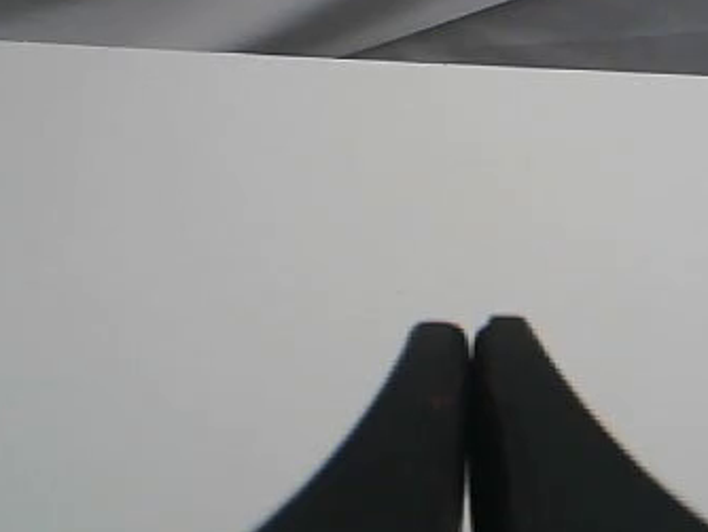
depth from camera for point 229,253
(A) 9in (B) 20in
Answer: (B)
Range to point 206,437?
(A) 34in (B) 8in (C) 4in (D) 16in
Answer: (D)
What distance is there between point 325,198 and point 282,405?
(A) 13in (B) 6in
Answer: (B)
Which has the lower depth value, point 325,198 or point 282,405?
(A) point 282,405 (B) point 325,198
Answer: (A)
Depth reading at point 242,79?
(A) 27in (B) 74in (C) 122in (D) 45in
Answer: (A)
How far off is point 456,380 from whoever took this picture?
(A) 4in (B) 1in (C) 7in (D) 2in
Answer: (A)
